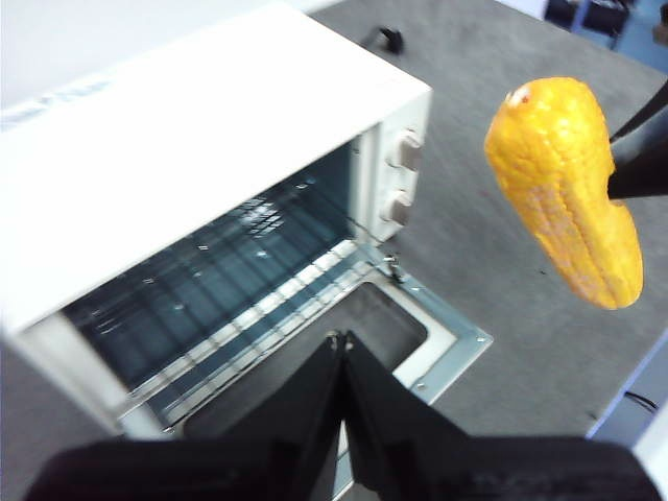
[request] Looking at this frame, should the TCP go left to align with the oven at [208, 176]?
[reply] yes
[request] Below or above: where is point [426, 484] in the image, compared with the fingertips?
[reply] below
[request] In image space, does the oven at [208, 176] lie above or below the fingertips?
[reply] above
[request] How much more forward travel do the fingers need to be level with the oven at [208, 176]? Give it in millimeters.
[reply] 229 millimeters
